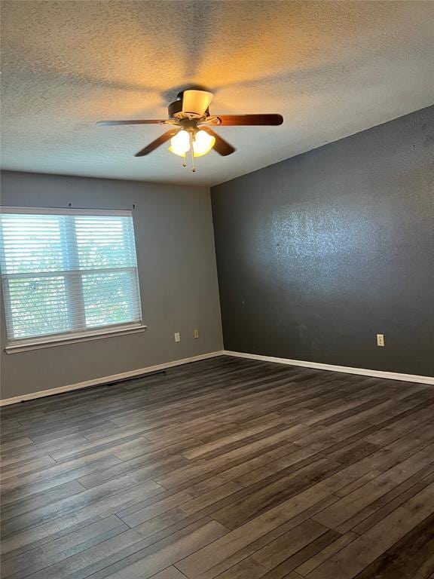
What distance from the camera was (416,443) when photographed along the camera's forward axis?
247 centimetres

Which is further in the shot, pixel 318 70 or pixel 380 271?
pixel 380 271

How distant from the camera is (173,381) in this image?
4465 mm

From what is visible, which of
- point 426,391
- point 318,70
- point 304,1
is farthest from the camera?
point 426,391

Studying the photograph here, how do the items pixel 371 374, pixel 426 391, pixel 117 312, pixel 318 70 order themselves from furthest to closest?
pixel 117 312 > pixel 371 374 > pixel 426 391 > pixel 318 70

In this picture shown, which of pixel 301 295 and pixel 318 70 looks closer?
pixel 318 70

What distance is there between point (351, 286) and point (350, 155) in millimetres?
1283

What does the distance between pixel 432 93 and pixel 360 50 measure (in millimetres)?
1076

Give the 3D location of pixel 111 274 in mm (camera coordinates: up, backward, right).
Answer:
(172, -4801, -1228)

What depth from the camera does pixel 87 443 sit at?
9.62 feet

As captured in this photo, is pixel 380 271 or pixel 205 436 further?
pixel 380 271

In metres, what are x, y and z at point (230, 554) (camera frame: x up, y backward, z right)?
(-1.05, -1.63, 0.05)

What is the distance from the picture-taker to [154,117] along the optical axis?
10.2ft

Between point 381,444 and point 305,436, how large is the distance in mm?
472

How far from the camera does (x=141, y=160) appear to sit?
414 centimetres

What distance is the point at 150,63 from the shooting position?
7.52 ft

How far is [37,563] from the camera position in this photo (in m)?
1.68

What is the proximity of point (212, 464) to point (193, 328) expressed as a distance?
3.09m

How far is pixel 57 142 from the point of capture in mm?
3430

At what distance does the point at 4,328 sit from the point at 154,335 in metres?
1.69

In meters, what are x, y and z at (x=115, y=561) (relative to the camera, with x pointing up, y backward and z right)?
(-1.09, -1.65, -0.41)

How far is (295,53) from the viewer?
2318 millimetres

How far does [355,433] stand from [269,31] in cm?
242
